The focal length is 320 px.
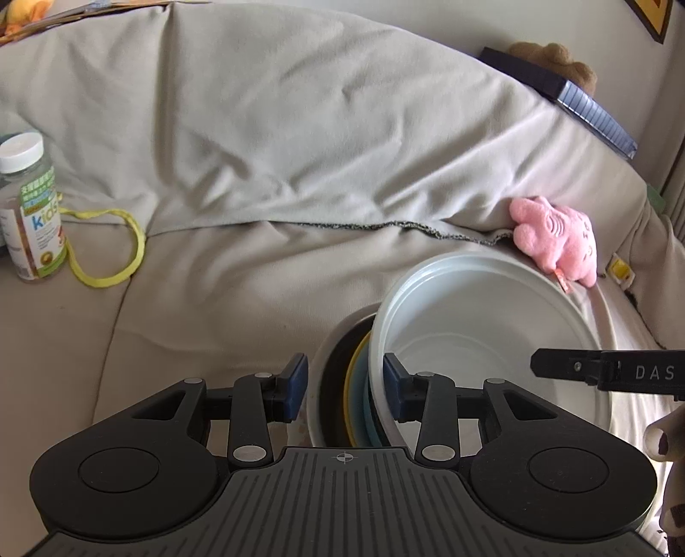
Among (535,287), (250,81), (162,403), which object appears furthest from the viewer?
(250,81)

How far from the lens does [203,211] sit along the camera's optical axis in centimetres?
38.8

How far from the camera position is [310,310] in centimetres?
30.5

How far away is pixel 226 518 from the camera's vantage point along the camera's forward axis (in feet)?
0.138

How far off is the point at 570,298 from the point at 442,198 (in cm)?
28.5

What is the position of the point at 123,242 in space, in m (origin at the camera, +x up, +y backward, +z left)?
(0.050, -0.326, 0.271)

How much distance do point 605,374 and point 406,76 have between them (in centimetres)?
38.4

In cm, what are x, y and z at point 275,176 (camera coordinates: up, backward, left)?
(14.1, -40.3, 9.1)

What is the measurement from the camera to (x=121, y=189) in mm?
363

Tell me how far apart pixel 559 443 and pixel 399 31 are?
43.6 centimetres

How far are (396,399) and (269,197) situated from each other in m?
0.360

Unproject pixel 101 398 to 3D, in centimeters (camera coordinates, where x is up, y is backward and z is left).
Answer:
(-9.9, -20.4, 20.8)

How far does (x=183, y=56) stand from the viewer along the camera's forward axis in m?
0.274

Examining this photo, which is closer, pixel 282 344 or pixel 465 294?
pixel 465 294

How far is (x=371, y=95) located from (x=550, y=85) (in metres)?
0.318

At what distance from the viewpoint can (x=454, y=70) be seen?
0.344 m

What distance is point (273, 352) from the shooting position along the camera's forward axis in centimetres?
26.4

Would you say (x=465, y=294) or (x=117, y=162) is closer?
(x=465, y=294)

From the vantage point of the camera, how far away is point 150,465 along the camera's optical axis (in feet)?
0.167

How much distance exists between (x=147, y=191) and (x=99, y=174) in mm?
84

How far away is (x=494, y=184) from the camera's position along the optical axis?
17.88 inches

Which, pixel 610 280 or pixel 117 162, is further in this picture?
pixel 610 280

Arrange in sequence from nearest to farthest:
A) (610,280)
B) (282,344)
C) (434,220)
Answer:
(282,344)
(434,220)
(610,280)
